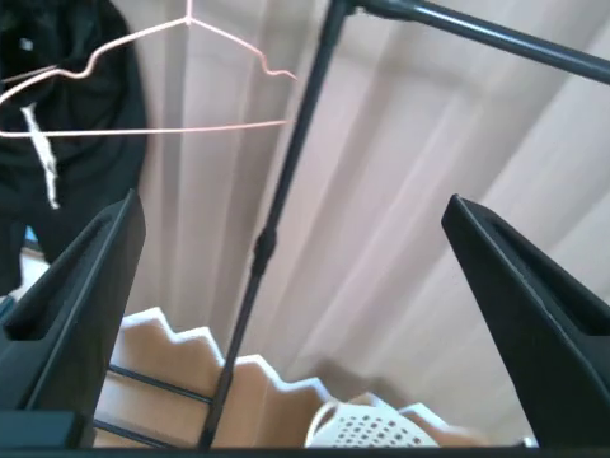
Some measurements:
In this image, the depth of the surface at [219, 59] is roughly 28in.
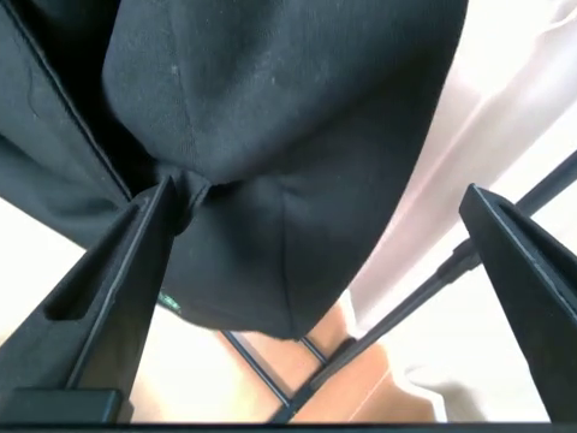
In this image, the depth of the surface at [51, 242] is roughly 44in.
